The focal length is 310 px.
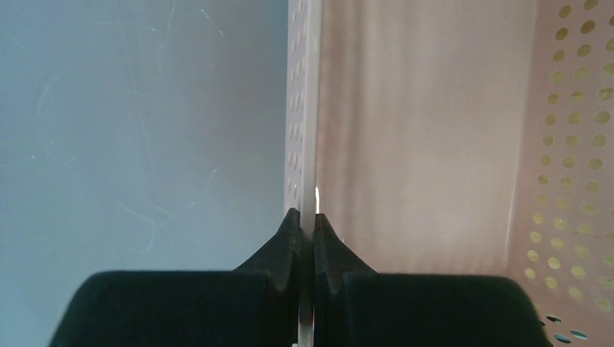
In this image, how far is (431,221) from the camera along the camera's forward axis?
238 mm

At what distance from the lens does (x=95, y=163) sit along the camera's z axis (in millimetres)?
218

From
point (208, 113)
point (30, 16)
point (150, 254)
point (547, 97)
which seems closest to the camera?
point (30, 16)

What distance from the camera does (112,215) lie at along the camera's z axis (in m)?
0.231

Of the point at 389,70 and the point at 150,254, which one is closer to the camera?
the point at 389,70

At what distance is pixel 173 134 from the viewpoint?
0.890 feet

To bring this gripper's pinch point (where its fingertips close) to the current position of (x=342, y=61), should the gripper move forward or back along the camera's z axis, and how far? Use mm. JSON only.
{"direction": "forward", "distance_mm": 55}

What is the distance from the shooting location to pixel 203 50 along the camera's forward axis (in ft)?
0.963

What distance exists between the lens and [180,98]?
0.903 feet

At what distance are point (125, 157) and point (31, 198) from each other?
62mm

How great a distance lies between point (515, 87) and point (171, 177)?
288 mm

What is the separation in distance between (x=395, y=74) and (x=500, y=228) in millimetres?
153

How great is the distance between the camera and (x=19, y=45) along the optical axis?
0.595ft

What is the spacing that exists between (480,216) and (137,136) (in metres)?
0.278

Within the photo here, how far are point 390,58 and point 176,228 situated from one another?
226 mm

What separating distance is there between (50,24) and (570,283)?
1.262ft

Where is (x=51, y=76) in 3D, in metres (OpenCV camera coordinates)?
(-0.165, -0.063, 0.194)

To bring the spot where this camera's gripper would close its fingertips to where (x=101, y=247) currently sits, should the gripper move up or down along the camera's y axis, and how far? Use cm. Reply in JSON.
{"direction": "down", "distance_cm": 3.3}

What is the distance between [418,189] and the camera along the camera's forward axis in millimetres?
231

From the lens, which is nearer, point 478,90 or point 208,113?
point 478,90

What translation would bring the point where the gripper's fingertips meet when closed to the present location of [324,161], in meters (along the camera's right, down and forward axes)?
(0.008, -0.029, 0.059)

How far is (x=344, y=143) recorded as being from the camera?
8.31 inches

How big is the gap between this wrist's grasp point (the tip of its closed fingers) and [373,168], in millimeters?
86

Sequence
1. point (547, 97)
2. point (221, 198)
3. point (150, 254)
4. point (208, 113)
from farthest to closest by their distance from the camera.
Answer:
point (221, 198), point (208, 113), point (150, 254), point (547, 97)

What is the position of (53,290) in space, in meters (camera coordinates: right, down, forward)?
(-0.168, 0.074, 0.200)

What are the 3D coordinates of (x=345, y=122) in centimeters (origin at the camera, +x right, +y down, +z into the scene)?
(2.2, -3.6, 20.9)
